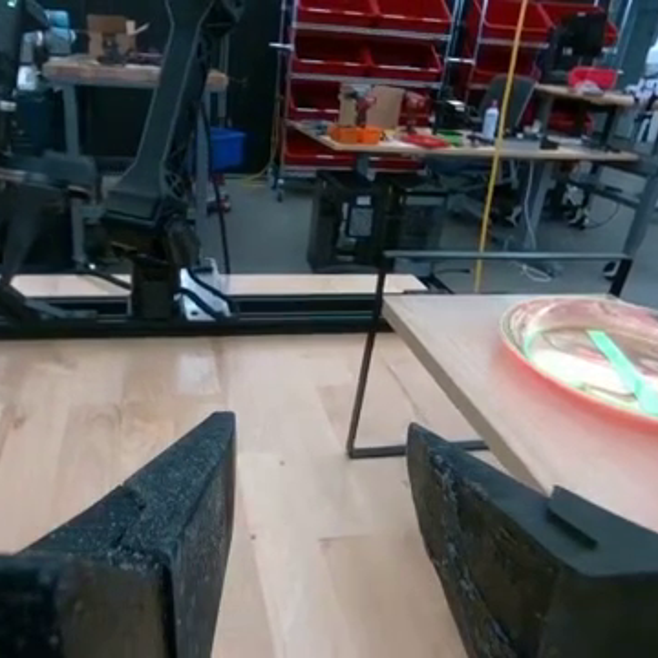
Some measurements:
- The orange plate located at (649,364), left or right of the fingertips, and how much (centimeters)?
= right by 22.1
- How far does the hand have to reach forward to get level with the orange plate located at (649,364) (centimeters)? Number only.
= 21.9
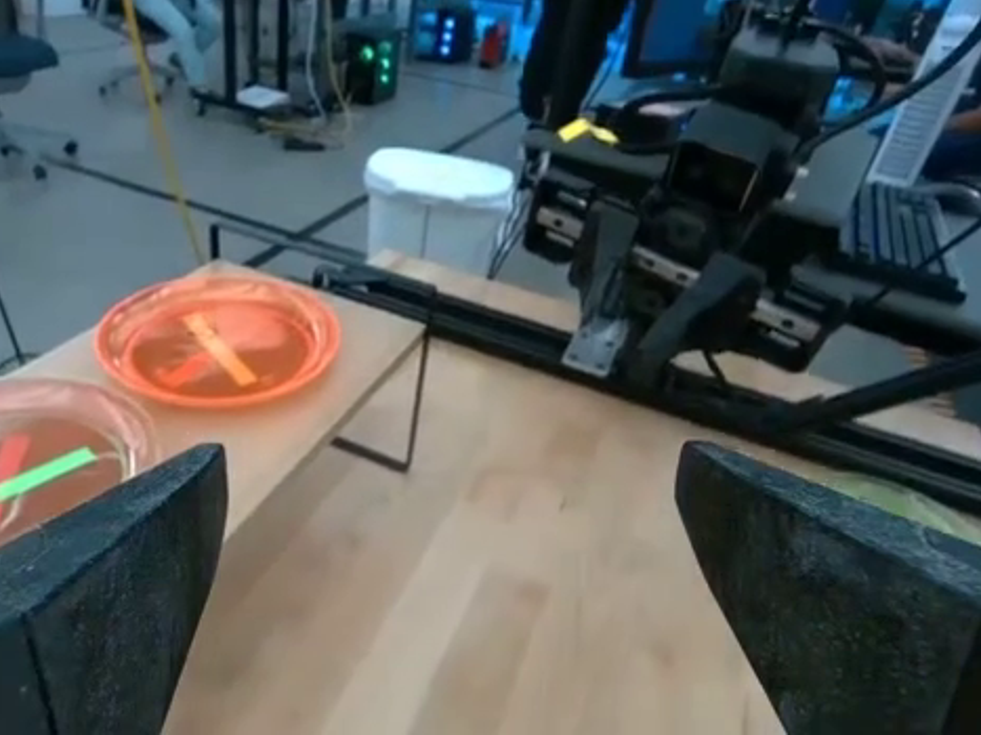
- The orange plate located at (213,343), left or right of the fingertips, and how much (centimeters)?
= left by 13.3
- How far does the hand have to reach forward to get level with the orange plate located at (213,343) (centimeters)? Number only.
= 33.8
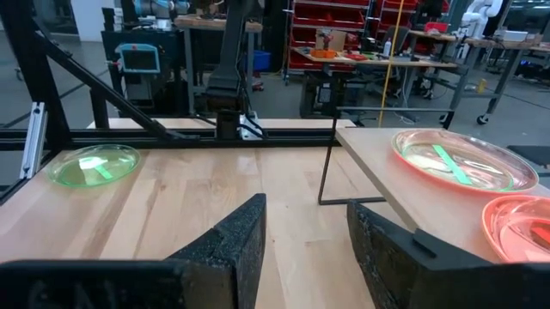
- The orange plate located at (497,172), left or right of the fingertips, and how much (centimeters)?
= right by 24.2
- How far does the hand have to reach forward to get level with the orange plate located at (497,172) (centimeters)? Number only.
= 19.0
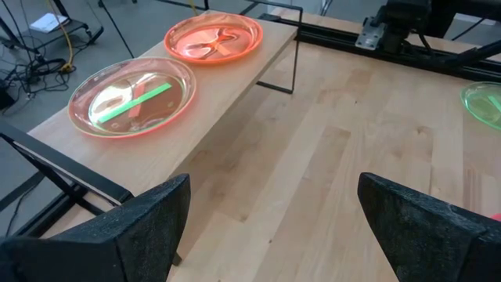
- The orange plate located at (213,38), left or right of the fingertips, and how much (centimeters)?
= left by 7.7
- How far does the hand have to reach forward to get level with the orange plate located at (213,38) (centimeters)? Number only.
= 35.7
